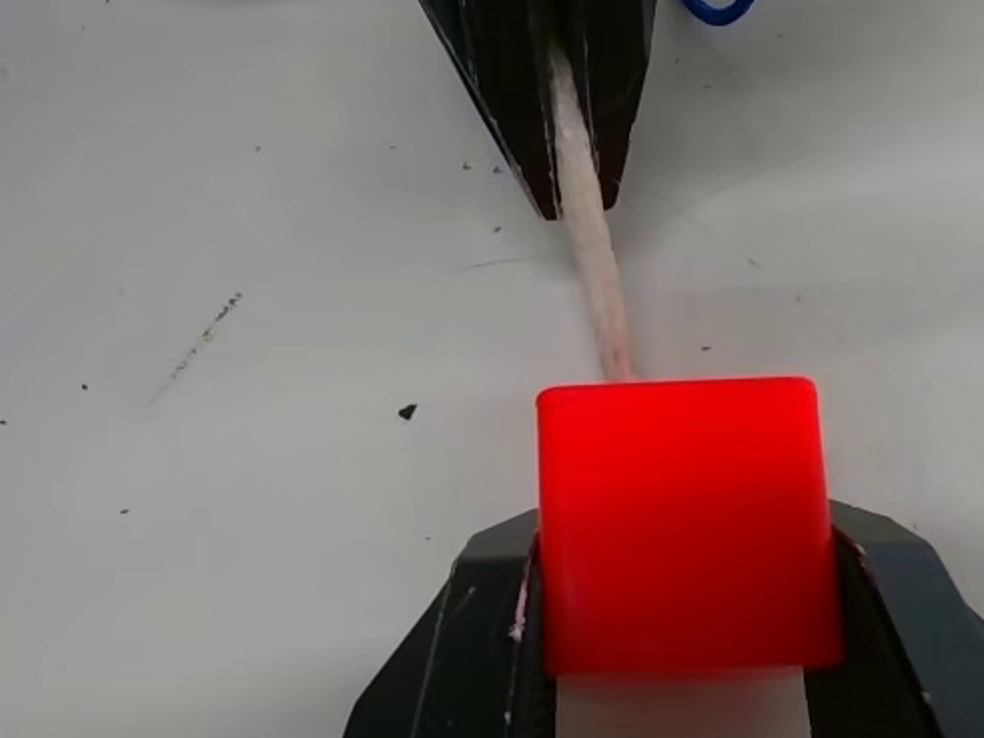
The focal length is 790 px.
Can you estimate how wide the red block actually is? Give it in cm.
2.9 cm

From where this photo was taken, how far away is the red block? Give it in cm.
7.7 cm

